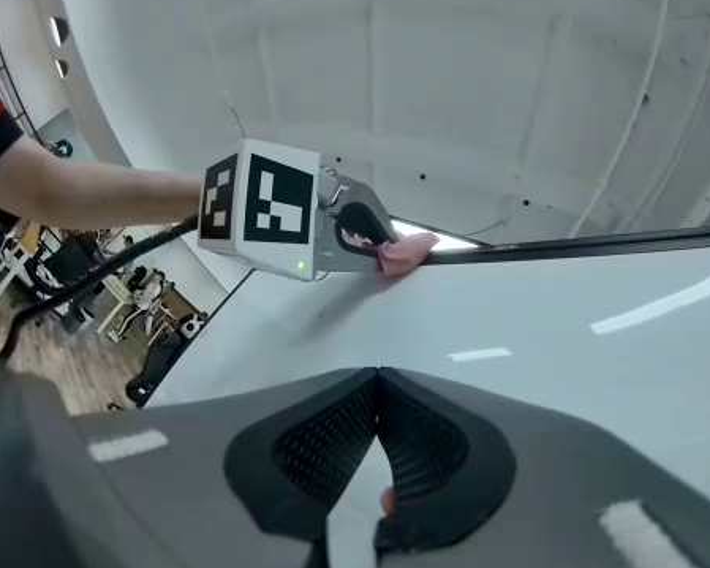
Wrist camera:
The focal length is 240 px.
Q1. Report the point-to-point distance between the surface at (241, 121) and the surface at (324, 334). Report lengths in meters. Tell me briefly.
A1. ~4.0 m

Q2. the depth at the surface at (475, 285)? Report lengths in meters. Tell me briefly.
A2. About 0.2 m from the camera.

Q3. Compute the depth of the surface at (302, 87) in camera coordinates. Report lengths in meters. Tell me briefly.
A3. 2.2 m or so.

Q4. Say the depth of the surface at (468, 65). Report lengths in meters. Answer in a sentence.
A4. It's about 1.3 m away.

